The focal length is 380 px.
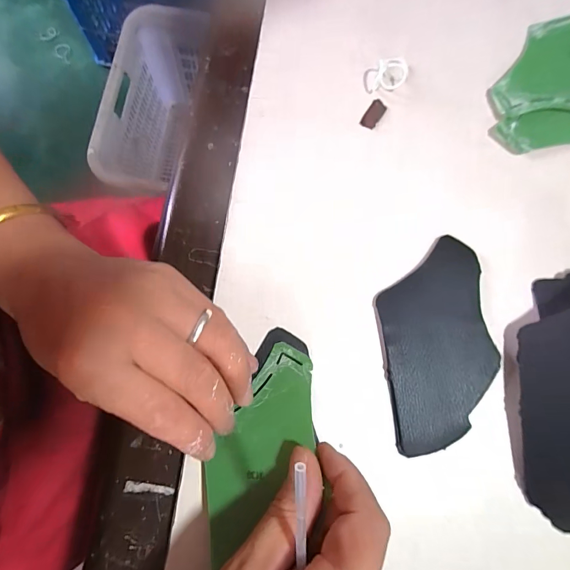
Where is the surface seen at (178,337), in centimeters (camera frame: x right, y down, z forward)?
(-5.0, 2.4, 17.6)

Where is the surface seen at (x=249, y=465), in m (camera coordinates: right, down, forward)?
(-0.020, 0.096, 0.206)

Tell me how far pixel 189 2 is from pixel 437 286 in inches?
39.13

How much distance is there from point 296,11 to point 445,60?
0.382 ft

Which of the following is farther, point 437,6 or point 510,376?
point 437,6

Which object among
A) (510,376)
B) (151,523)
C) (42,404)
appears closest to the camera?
(151,523)

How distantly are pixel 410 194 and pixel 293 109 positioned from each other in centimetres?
10.0

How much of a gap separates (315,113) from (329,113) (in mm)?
10

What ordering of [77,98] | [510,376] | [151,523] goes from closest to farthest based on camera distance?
[151,523] → [510,376] → [77,98]

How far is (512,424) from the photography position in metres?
0.233

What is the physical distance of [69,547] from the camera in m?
0.298

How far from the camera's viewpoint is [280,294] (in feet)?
0.791

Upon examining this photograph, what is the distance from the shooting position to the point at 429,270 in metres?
0.246

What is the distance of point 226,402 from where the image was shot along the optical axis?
0.189 metres

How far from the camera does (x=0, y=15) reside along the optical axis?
1126 mm

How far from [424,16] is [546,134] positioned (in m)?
0.125

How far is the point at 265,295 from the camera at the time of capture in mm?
240

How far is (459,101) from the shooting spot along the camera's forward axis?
27.2 centimetres

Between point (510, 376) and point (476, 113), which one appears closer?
point (510, 376)

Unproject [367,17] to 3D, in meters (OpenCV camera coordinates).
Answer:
(0.061, -0.200, 0.279)

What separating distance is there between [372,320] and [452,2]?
0.837 ft

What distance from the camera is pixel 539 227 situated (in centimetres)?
26.1

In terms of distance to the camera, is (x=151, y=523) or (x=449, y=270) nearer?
(x=151, y=523)
